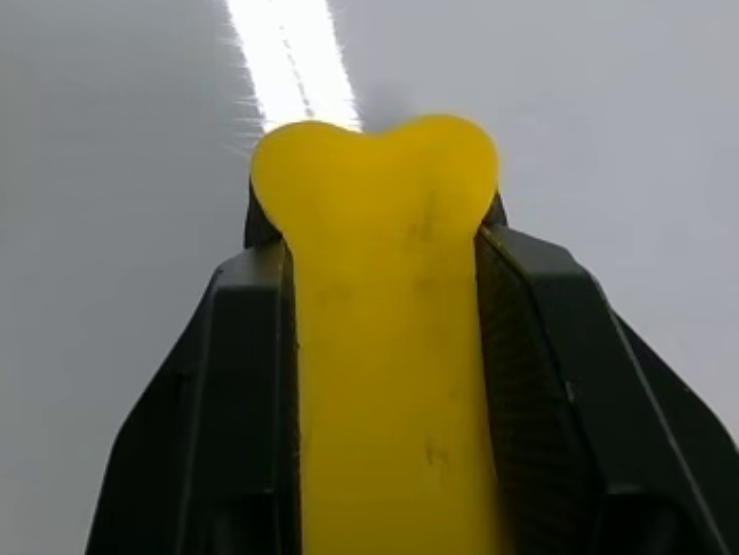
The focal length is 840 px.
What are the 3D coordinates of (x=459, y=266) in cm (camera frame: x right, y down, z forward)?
(1.0, -0.1, 9.7)

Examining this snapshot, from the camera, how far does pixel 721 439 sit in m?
0.07

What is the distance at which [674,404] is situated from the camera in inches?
2.80

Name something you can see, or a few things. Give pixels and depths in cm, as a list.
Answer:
- eraser [387, 315]: 9.3 cm

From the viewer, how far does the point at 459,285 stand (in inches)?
3.78

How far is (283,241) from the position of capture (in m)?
0.09

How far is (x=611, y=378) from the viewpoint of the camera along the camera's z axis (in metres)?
0.07

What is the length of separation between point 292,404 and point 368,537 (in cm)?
2.1

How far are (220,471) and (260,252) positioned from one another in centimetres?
3.1

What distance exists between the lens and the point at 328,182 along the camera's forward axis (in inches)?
3.90

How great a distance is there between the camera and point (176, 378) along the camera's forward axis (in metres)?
0.07

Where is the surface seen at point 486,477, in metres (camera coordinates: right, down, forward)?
(0.012, 0.020, 0.088)

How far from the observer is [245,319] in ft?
0.24

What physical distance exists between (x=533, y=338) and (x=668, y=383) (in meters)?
0.01
